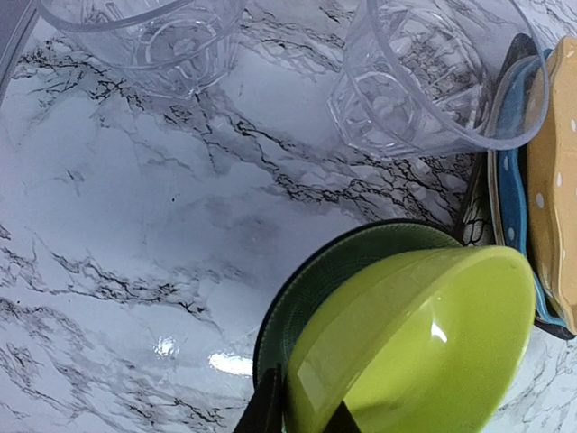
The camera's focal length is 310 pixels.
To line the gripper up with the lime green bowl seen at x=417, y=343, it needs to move 6 centimeters right.
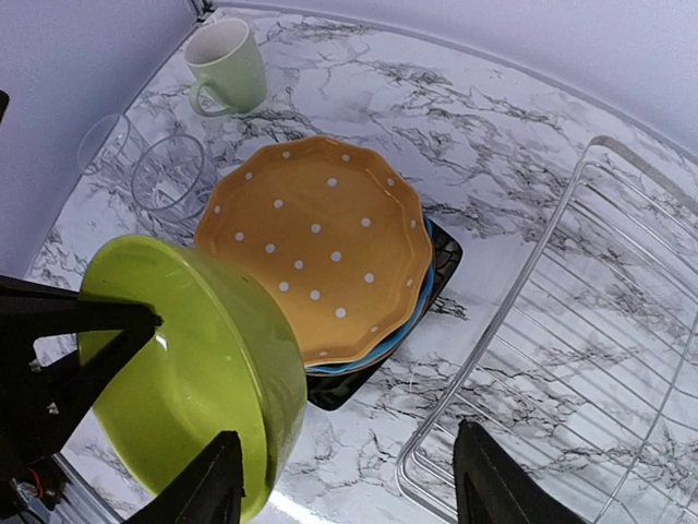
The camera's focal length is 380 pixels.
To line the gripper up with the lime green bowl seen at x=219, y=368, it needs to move 6 centimeters left.
